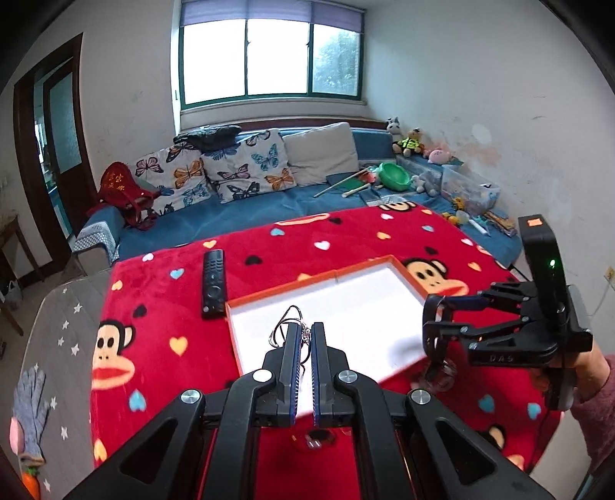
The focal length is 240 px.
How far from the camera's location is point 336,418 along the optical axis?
0.065 meters

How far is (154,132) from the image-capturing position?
4.121 feet

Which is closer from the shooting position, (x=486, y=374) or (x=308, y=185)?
(x=486, y=374)

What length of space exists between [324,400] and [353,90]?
3180mm

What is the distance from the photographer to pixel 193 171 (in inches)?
55.09

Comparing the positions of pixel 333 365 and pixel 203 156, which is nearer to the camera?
pixel 333 365

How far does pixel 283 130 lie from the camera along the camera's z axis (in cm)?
167.6

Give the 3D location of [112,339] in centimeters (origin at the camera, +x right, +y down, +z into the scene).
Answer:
(-33.2, 12.3, 28.4)

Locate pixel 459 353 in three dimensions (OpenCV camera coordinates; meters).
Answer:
(0.231, 0.131, 0.290)

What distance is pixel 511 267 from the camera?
110.0 cm

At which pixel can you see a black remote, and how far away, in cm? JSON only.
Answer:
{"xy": [212, 283], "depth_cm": 38.0}

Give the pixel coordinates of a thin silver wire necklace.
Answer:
(286, 321)

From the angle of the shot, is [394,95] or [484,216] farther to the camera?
[394,95]

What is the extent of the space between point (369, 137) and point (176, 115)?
5.447 ft

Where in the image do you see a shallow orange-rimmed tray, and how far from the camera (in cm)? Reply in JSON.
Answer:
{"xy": [396, 262], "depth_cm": 40.6}

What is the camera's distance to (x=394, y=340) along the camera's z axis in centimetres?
31.6

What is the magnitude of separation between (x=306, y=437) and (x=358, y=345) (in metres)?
0.146

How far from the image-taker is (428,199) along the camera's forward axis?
4.803 ft

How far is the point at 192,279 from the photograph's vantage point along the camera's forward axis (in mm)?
408

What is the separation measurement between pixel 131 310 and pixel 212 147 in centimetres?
143.4

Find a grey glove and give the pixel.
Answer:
[29, 415]
